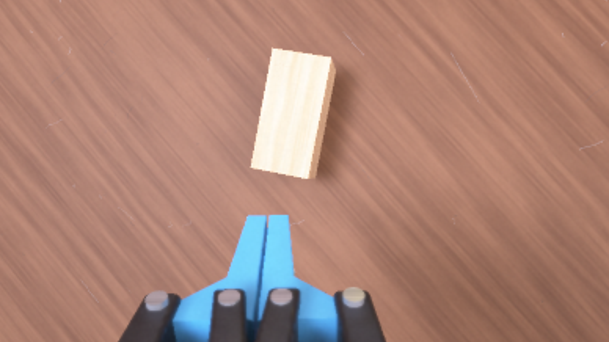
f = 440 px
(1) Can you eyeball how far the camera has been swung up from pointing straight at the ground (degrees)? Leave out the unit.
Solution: 9
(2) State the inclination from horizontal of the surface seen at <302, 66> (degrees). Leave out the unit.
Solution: 0
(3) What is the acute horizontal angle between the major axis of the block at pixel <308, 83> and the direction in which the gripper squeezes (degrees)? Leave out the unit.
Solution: 78
